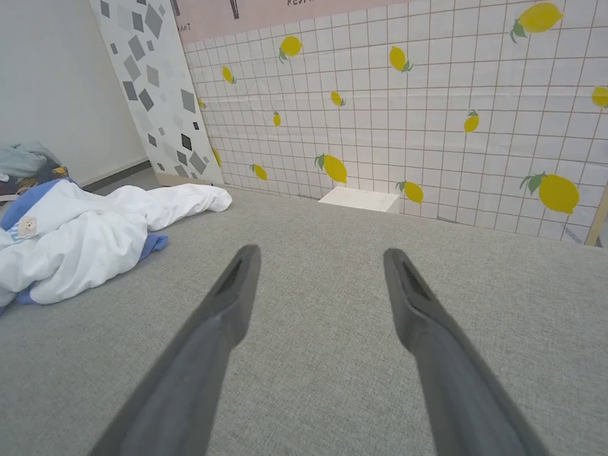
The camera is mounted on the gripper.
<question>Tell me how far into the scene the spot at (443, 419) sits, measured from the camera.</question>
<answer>6.3 centimetres</answer>
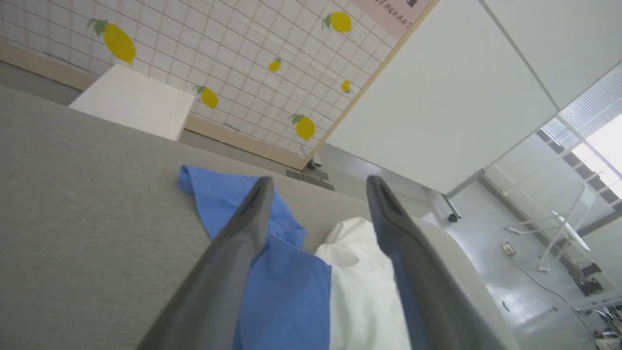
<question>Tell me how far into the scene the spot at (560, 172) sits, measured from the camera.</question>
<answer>234.3 centimetres</answer>
